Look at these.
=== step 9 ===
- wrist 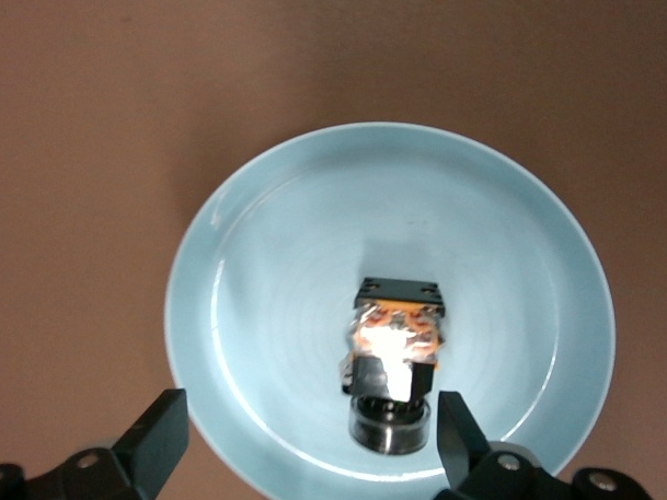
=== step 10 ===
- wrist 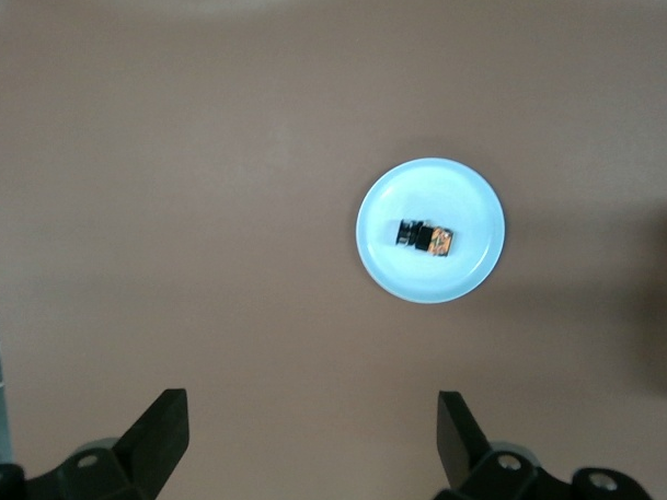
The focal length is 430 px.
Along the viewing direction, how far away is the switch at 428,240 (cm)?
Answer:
53.1 cm
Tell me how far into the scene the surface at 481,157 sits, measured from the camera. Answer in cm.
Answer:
53.5 cm
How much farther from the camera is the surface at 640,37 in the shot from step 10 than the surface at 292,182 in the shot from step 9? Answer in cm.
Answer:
31.0 cm
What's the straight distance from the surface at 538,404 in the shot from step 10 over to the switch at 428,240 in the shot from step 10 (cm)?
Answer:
27.4 cm
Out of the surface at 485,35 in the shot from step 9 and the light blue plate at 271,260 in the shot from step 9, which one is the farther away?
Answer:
The light blue plate at 271,260 in the shot from step 9
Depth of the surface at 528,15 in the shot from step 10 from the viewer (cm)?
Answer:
50.4 cm
